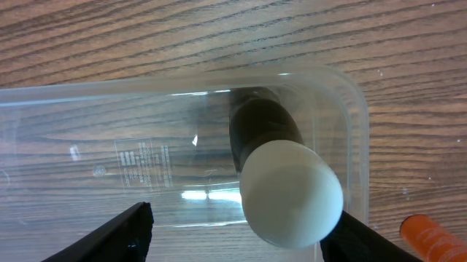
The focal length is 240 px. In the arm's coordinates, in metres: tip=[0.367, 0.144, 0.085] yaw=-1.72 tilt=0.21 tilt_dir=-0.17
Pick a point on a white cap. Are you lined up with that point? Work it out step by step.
White cap: pixel (290, 190)
Spot straight below the gripper: (231, 149)
Offset right in the picture ≈ 0.017 m
Offset up in the picture ≈ 0.024 m, ignoring height (the point only appears below the landing spot because of the viewpoint)
Picture right, in the arm's axes = (cos(yaw), sin(yaw)) = (cos(-1.72), sin(-1.72)) = (-0.149, -0.989)
Picture up, in the arm's axes = (-sin(yaw), cos(yaw)) = (0.989, -0.149)
Move = offset right · picture right + offset up · picture up = 0.017 · (-0.149, -0.989) + 0.024 · (0.989, -0.149) = (0.021, -0.020) m
Goal = tip + move = (0.367, 0.144) + (0.021, -0.020) = (0.388, 0.124) m
Distance to move = √(0.021² + (-0.020)²) = 0.029 m
Lined up (within 0.02 m)? 0.029 ≥ 0.02, so no
